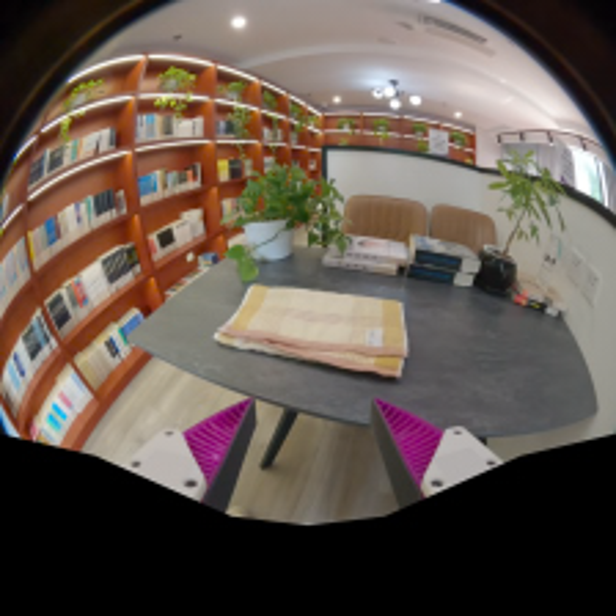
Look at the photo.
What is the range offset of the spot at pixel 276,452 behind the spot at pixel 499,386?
My estimate is 46.4 cm.
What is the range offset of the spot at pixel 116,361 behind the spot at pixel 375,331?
My estimate is 77.1 cm.
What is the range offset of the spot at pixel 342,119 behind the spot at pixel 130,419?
My estimate is 279.6 cm.
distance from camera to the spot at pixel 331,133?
Its depth is about 399.8 cm.
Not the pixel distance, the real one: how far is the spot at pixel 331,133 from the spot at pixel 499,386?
It's about 525.5 cm.
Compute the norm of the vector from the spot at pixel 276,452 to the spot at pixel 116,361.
That's roughly 125.5 cm.
